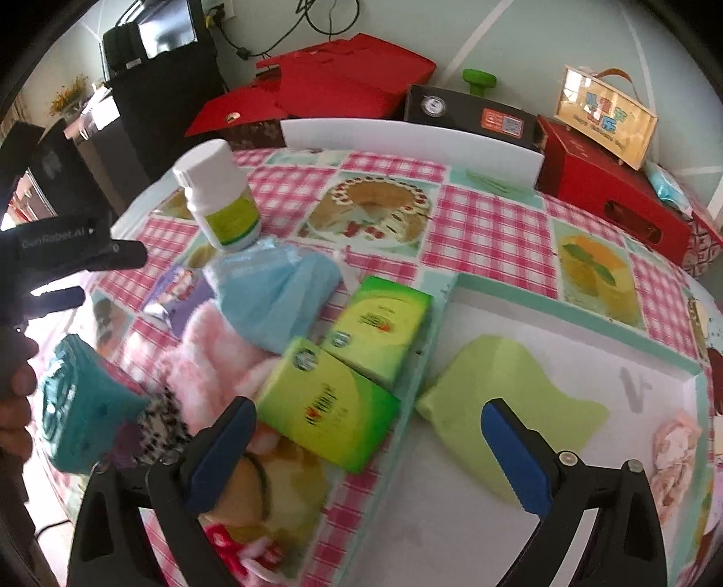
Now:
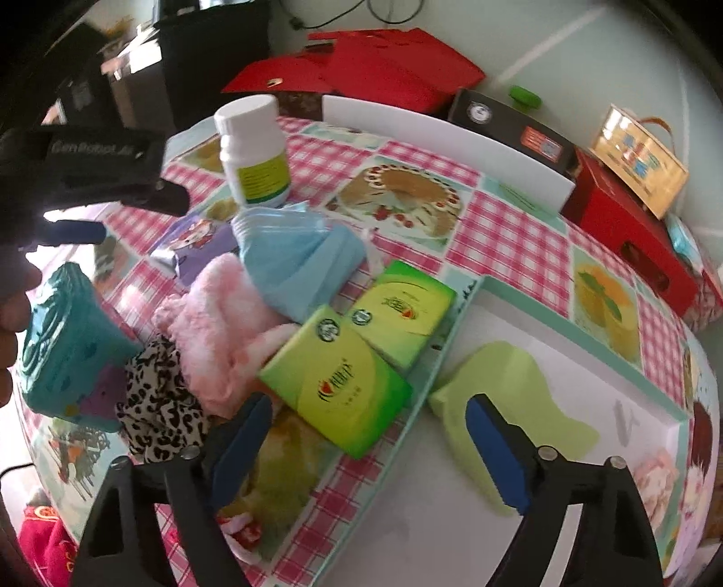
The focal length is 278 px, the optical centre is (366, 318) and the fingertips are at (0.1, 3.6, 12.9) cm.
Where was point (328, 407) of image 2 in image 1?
[319, 430]
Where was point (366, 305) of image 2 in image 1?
[344, 326]
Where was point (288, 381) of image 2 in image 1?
[277, 414]
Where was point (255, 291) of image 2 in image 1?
[237, 333]
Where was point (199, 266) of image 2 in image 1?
[185, 317]
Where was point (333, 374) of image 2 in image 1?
[318, 400]
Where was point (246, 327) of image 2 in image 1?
[233, 369]
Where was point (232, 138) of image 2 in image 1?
[194, 189]
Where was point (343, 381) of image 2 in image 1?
[328, 405]
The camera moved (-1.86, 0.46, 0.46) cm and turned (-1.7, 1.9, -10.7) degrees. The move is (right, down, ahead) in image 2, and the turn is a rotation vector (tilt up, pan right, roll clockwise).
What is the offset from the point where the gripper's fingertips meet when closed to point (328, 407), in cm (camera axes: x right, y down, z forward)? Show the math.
Same point in image 1: (319, 430)
Lens distortion: too large to triangulate
Depth ≈ 11.7 cm
Right of the camera ≈ -1.7 cm
Down from the camera ≈ 3.9 cm
From the fingertips = (right, down, depth) - fingertips = (-1.7, 3.9, 11.7) - (0.1, 3.6, 12.9) = (-1.8, 0.3, -1.2) cm
Between the fingers? yes
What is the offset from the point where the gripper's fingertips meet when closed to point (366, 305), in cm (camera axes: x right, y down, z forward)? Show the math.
Same point in image 1: (344, 326)
Lens distortion: small
Corrected for the turn = (344, 326) rotated by (1.7, -1.9, 10.7) degrees = (334, 313)
Parallax in x = 334 - 366 = -32 px
Pixels from centre = 334 - 366 = -32 px
Depth = (focal length * move right - pixels from centre * move ahead) / parallax = (278 * (-1.86) - (-32) * 0.46) / (-32) = (-517.08 - (-14.72)) / (-32) = -502.36 / (-32) = 15.7 cm
Right of the camera = (x - centre x) * depth / focal length = (366 - 366) * 15.7 / 278 = 0.0 cm
Down from the camera = (y - centre y) * depth / focal length = (305 - 318) * 15.7 / 278 = -0.7 cm
From the fingertips = (right, down, depth) - fingertips = (0.0, -0.7, 15.7) - (0.1, 3.6, 12.9) = (-0.1, -4.3, 2.8) cm
Between the fingers? no
